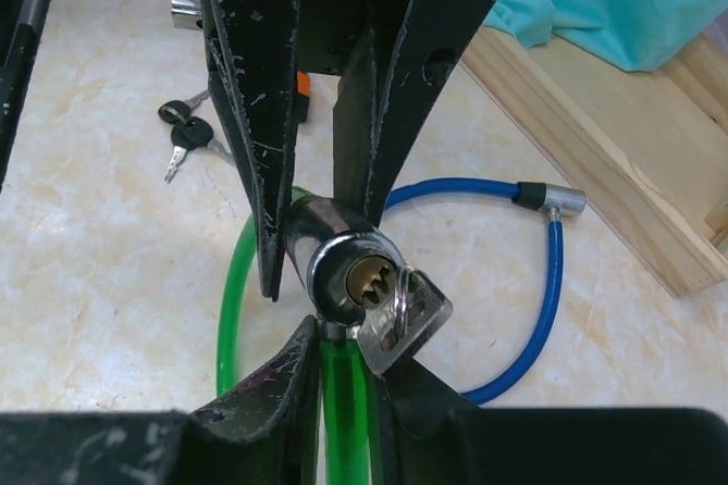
distance, fingertips to the key near column 175, row 111 (centimetres) ... 29
